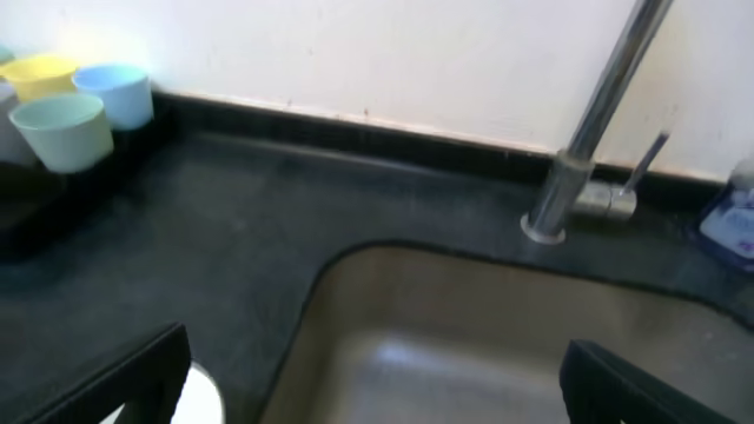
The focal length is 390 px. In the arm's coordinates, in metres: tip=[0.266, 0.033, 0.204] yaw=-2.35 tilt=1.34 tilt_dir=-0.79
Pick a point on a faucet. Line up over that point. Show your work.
Faucet: pixel (589, 140)
Going straight down, the gripper lands: below the image
Gap right in the image ~ 0.195 m
Gap up in the image ~ 0.258 m
Image right, in the arm's axes = (cos(yaw), sin(yaw)) = (cos(-2.35), sin(-2.35)) = (-0.703, -0.711)
Image up, in the arm's axes = (-sin(yaw), cos(yaw)) = (0.711, -0.703)
Move = gap right * image right + gap up * image up = 0.195 * (-0.703, -0.711) + 0.258 * (0.711, -0.703) = (0.046, -0.320) m
New position = tip + move = (0.266, 0.033) + (0.046, -0.320) = (0.312, -0.287) m
Distance to move = sqrt(0.046**2 + (-0.320)**2) = 0.323 m
Lined up before the move (within 0.02 m)? 0.323 >= 0.02, so no
